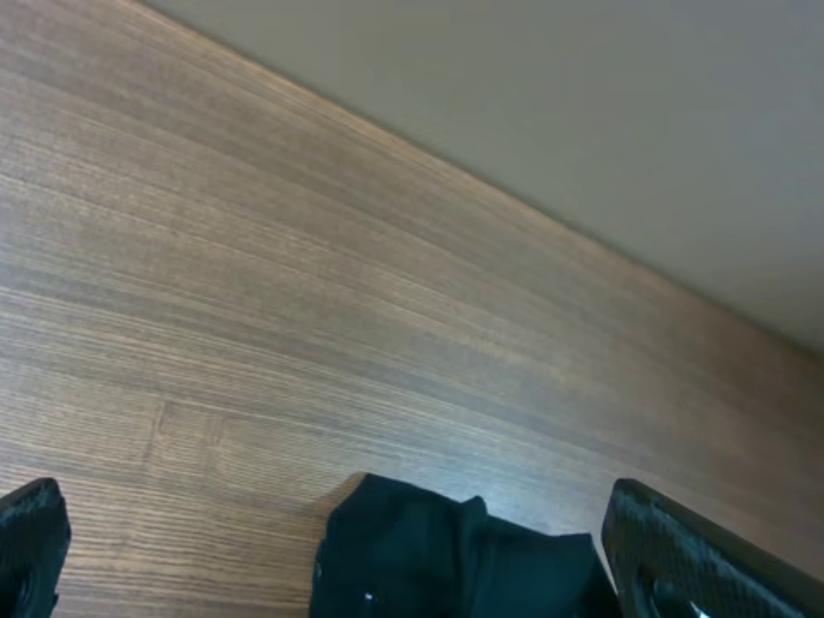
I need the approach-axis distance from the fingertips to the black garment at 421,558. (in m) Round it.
Roughly 0.19m

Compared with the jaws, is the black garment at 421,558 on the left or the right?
Right

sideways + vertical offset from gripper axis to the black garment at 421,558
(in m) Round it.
0.05m right; 0.24m down

